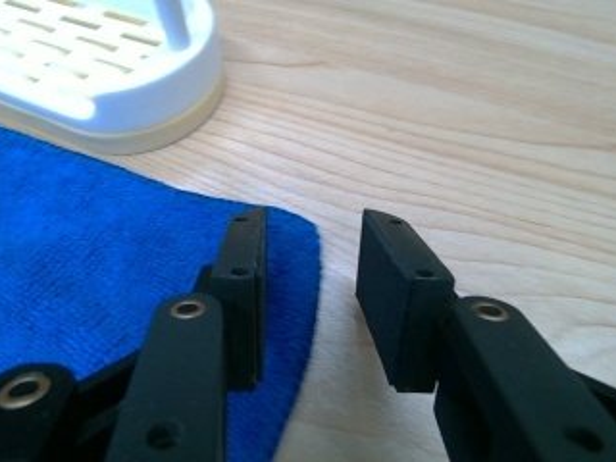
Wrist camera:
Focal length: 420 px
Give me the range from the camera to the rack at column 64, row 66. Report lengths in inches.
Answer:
5.6 inches.
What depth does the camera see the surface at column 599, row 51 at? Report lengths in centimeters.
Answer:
17.0 centimeters.
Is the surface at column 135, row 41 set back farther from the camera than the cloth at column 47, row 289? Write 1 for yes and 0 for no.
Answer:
1
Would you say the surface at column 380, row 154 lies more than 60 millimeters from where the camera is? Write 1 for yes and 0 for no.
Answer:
1
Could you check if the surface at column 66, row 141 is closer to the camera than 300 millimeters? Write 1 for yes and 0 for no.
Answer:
1
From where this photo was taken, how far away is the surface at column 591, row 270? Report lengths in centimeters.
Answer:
12.2 centimeters.
